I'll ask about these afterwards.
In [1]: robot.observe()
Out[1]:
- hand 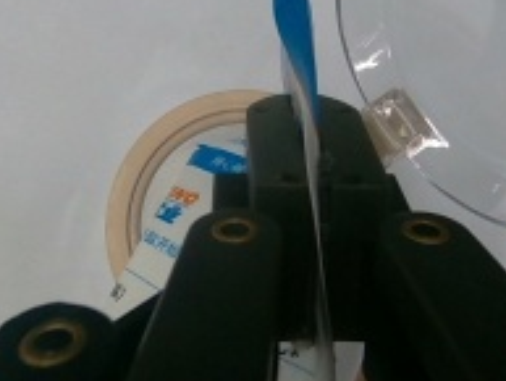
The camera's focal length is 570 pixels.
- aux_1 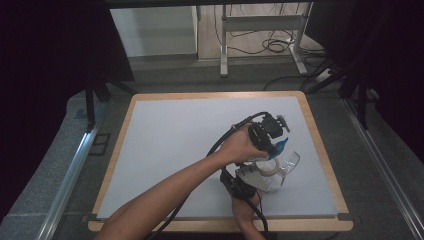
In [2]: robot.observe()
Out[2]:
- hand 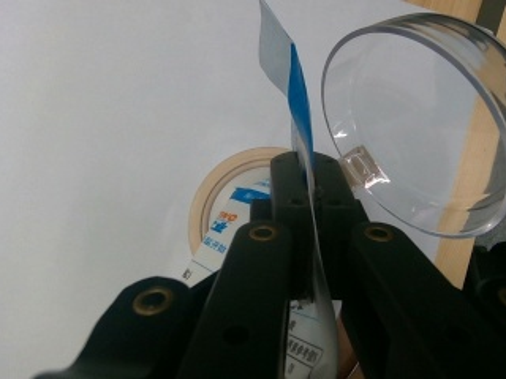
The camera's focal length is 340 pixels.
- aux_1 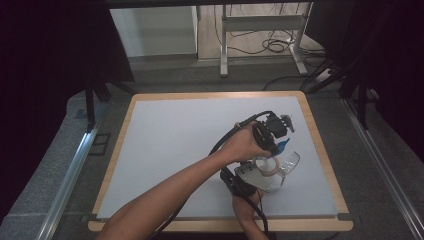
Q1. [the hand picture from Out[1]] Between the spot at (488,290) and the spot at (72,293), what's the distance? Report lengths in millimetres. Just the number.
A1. 214

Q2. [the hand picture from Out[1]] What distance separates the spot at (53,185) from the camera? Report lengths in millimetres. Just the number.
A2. 254

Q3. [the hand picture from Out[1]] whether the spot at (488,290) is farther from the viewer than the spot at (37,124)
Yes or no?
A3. No

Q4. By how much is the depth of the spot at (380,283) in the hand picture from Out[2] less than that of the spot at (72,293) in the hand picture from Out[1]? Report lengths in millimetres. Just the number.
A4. 188

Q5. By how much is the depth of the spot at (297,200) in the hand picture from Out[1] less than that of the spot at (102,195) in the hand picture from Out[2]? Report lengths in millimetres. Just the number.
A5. 176

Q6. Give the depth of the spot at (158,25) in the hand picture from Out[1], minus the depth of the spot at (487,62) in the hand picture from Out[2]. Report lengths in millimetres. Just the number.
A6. 183

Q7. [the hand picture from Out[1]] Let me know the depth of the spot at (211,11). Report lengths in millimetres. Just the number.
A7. 266

